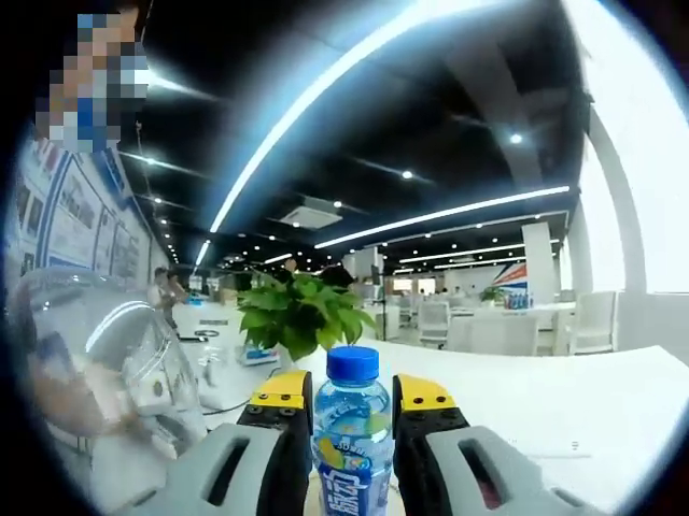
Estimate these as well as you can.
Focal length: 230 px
For the log: distance between the spot at pixel (213, 128) and the spot at pixel (313, 167)?
a: 2.0 feet
b: 5.0 feet
c: 7.8 feet
d: 3.1 feet
b
Tell me the depth offset from the spot at pixel (470, 97) to the spot at pixel (239, 267).
a: 10.2 feet
b: 14.4 feet
a
Can you tell how far the spot at pixel (213, 128) is from the camera?
a: 6.5 feet
b: 24.6 feet
c: 12.7 feet
d: 47.7 feet
a
Check which of the spot at pixel (342, 182) and the spot at pixel (318, 103) is farther from the camera.
a: the spot at pixel (318, 103)
b: the spot at pixel (342, 182)
b
What's the camera depth reading for the spot at pixel (313, 167)?
a: 18.6 feet
b: 9.7 feet
b
How far away from the viewer does the spot at pixel (362, 457) sit?
a: 0.2 feet
b: 0.4 feet
c: 0.3 feet
d: 0.1 feet
b
need distance the spot at pixel (318, 103) to the spot at pixel (470, 97)
a: 1.6 feet
b: 0.9 feet
c: 2.9 feet
d: 5.3 feet
d
